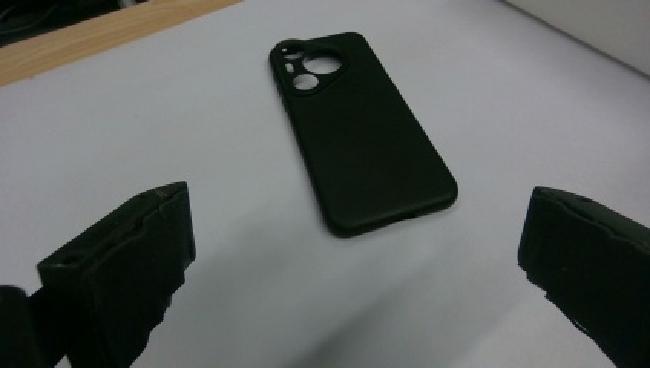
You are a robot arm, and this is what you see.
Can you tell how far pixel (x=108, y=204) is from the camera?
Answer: approximately 19.0 centimetres
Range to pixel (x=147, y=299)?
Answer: approximately 6.9 centimetres
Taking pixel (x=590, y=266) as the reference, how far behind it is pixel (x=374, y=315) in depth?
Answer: approximately 8.7 centimetres
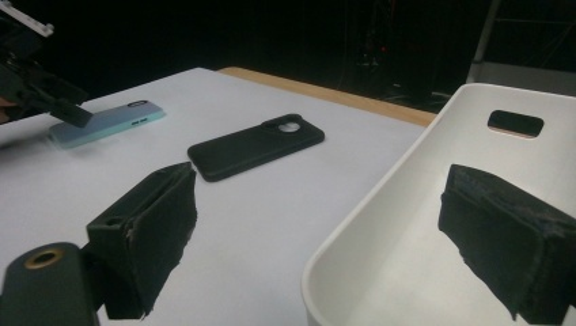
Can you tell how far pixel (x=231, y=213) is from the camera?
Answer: approximately 27.7 centimetres
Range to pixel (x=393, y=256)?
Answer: approximately 22.4 centimetres
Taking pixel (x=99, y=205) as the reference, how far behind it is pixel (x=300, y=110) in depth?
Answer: approximately 17.0 centimetres
